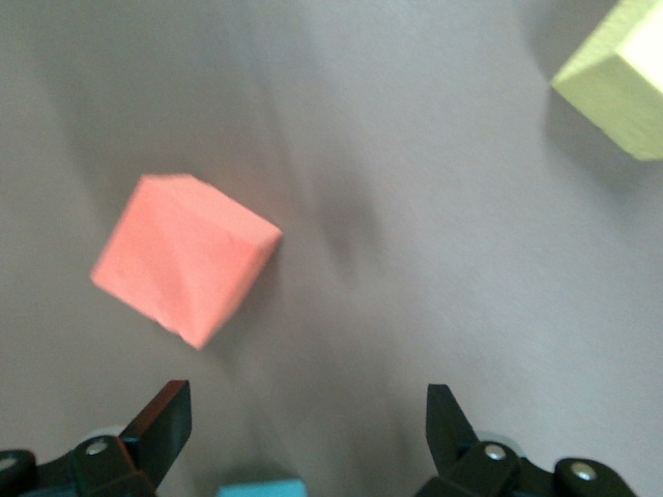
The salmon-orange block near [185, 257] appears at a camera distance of 186 millimetres.
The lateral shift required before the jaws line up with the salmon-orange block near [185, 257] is 59 millimetres left.
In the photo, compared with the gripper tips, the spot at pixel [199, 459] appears lower.
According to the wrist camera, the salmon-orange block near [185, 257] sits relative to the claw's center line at 58 millimetres up.
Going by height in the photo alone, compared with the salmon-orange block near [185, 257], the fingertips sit lower.
